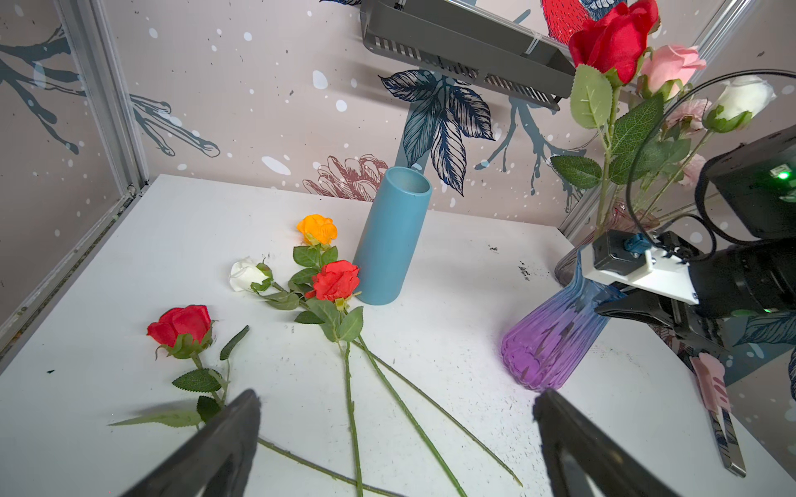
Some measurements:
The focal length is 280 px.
Operator: If I want to set a napkin beside the white rose near (244, 275) on the side facing the blue vase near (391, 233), which side of the white rose near (244, 275) is that in the image, left or right?
[1] right [2] left
Robot: [1] right
Operator: If the robot pushed the blue vase sideways toward the white rose near (244, 275), would it push to the right or left, as seen by the camera?
[1] left [2] right
Robot: [1] left
